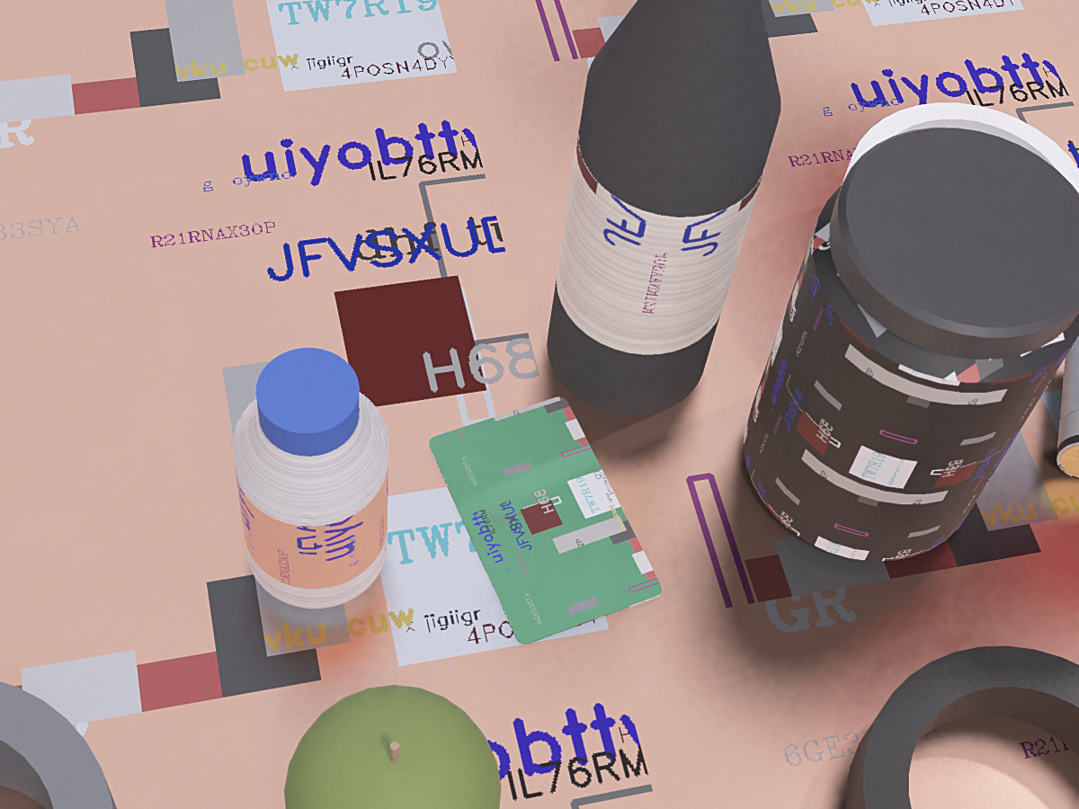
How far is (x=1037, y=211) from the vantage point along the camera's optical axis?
497 mm

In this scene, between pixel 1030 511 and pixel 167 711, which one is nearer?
pixel 167 711

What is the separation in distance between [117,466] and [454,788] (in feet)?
0.61

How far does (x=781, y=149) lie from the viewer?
0.69 m

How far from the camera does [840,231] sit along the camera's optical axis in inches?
19.27

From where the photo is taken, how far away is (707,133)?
49.0 centimetres

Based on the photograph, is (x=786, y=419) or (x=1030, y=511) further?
(x=1030, y=511)

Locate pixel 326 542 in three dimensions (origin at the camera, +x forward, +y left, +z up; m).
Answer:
(0.522, 0.066, -0.043)

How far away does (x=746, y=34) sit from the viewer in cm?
47.5

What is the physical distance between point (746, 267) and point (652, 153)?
0.547ft

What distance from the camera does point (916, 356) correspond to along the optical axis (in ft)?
1.60

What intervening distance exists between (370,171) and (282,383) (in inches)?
7.59

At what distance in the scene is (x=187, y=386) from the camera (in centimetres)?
60.3

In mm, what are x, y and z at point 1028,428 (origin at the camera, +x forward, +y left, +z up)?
(624, -182, -9)

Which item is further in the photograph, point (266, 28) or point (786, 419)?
point (266, 28)

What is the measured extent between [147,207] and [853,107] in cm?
29.2

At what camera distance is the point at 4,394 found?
0.59 m
